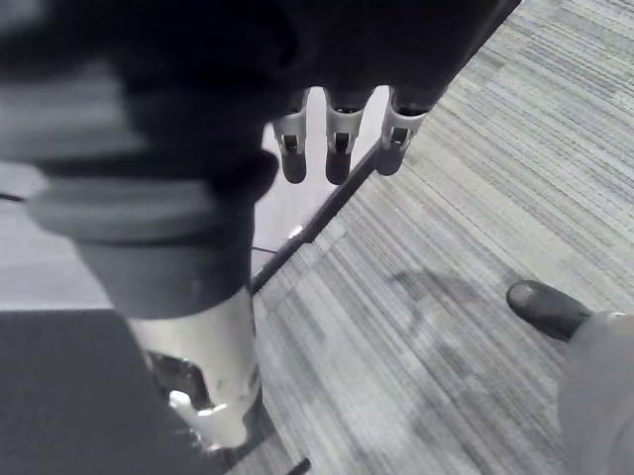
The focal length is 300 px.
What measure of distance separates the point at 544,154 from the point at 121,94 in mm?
741

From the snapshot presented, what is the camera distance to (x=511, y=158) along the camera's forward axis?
1.982 ft

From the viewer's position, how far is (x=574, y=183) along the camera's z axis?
0.544m

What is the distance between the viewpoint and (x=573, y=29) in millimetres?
586

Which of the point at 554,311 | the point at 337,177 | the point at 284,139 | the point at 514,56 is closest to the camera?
the point at 284,139

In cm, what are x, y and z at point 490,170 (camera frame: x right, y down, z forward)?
(37.7, -16.2, 61.9)

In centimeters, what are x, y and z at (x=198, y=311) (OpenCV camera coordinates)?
(-2.3, 1.3, 6.3)

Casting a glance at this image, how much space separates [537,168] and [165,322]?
2.367ft

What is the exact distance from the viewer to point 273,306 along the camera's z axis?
0.854 m

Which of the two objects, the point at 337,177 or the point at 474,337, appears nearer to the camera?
the point at 337,177

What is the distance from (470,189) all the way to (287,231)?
1.329 ft

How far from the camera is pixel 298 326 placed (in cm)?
79.0

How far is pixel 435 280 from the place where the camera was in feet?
2.066

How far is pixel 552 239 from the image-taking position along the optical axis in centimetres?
54.3

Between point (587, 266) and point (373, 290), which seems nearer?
point (587, 266)

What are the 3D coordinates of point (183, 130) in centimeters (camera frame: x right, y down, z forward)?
(-1.7, -1.6, 4.1)

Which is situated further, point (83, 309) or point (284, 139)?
point (83, 309)

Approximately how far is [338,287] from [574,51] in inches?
27.14

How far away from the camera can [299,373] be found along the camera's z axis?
75.7 centimetres

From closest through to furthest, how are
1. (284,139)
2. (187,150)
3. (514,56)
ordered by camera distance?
(187,150) → (284,139) → (514,56)

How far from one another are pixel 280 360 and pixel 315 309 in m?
0.173

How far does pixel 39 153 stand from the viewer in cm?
4.0

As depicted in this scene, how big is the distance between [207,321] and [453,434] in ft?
2.163
